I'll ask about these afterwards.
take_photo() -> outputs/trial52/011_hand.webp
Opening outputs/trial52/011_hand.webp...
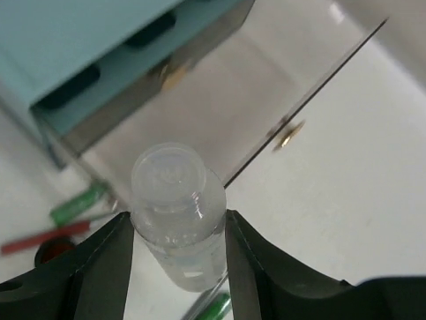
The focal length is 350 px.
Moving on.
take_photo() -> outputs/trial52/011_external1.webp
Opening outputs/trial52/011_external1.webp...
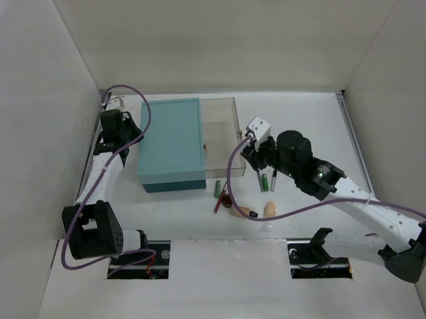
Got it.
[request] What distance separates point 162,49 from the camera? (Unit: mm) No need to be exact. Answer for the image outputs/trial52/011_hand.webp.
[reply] 368 mm
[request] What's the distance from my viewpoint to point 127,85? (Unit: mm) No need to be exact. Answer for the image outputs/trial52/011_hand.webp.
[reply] 347 mm
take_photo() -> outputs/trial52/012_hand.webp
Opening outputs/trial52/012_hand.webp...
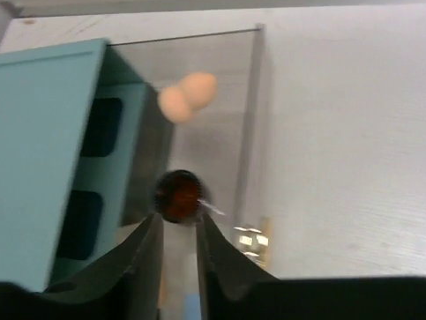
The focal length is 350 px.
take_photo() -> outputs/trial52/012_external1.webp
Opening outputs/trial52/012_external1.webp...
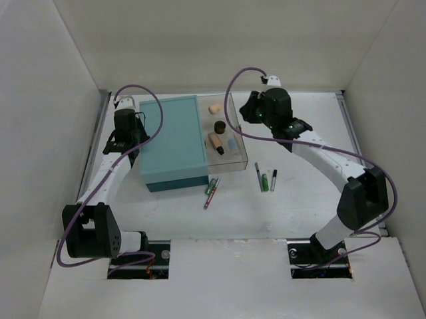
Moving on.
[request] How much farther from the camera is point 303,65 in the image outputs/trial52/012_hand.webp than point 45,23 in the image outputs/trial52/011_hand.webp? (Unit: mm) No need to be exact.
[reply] 160 mm
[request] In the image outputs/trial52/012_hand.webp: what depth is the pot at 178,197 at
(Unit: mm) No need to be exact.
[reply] 310 mm
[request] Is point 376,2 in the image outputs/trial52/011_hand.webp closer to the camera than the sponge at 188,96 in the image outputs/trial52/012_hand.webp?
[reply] no
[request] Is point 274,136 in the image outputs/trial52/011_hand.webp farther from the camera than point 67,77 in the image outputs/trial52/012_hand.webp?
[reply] yes
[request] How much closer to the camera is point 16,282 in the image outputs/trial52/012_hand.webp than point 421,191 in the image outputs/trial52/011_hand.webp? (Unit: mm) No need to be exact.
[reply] 244 mm
